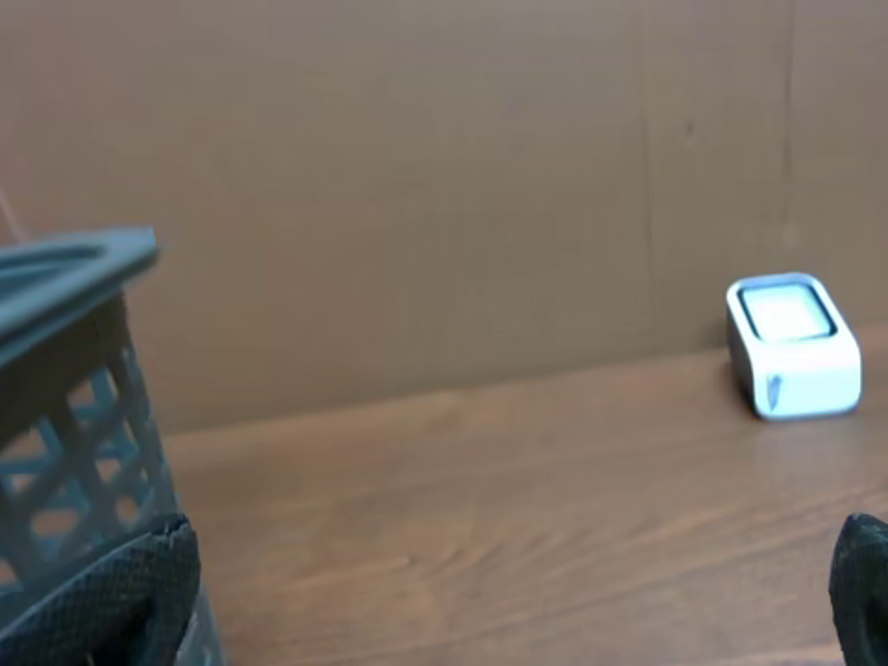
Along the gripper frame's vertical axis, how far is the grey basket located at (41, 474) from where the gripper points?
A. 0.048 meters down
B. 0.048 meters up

A.

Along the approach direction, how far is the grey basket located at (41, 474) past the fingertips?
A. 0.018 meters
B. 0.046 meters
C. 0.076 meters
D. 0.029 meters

C.

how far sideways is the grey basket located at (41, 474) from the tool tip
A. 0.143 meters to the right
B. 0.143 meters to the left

B.

